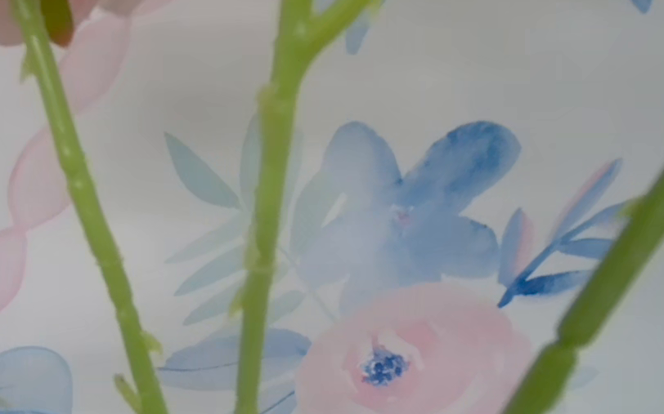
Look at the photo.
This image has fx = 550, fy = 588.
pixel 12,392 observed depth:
268 mm.
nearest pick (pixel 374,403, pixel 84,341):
Pixel 84,341.
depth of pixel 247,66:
246 mm.
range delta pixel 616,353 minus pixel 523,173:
68 mm.
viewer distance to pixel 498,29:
274 mm.
